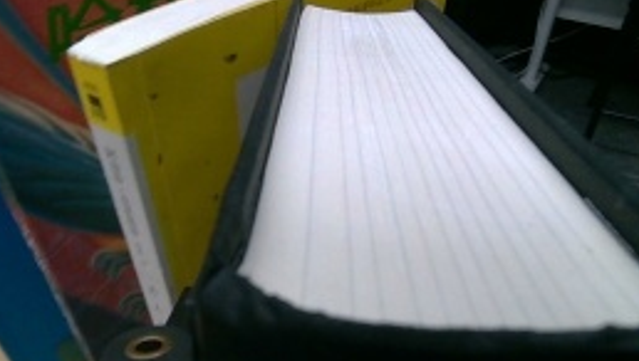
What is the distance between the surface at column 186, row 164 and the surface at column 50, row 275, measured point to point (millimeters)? 86 millimeters
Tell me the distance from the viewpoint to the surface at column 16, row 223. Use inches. 9.6 inches
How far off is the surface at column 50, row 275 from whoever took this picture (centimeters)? 20.4 centimeters
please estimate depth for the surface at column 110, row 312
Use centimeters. 22.8 centimeters
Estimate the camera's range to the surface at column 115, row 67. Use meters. 0.131 meters
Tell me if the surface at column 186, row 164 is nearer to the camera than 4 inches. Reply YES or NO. NO
